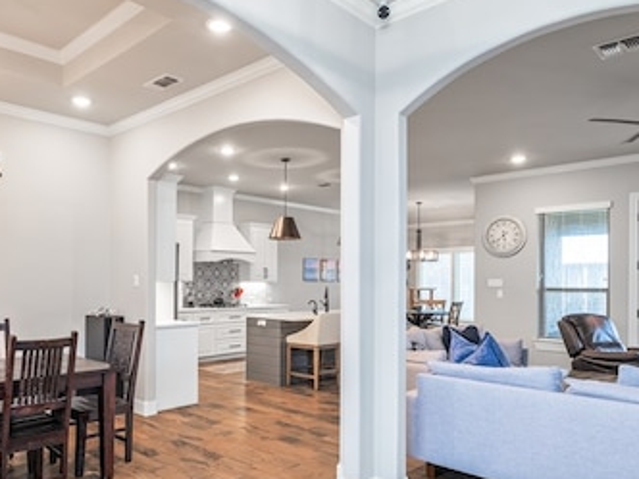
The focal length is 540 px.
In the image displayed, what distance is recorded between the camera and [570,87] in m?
4.99

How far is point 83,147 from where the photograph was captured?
212 inches

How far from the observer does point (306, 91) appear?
3975mm

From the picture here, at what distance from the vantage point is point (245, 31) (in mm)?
2724

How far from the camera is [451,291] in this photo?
1391cm

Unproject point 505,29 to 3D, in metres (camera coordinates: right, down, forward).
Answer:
(0.93, -1.07, 3.07)

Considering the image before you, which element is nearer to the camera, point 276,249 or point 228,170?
point 228,170

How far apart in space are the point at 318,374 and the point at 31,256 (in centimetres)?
346

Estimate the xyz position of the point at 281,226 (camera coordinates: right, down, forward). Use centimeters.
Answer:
(-57, -17, 763)

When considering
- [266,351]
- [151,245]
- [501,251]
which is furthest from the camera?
[501,251]

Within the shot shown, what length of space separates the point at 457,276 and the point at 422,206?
3.13 m

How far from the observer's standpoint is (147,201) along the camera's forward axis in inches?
201

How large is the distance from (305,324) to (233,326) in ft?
8.06

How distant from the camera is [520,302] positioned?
827 centimetres

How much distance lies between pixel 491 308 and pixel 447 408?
5209 millimetres

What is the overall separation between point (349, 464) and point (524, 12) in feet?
8.65

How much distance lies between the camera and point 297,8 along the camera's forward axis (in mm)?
2969

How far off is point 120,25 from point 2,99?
1751mm

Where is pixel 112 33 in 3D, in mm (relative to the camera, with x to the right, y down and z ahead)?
(-1506, -1480, 3832)

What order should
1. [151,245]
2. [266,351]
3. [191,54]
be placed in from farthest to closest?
[266,351], [151,245], [191,54]

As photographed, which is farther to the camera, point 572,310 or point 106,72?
point 572,310

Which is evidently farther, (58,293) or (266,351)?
(266,351)

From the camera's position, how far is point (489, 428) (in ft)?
11.2
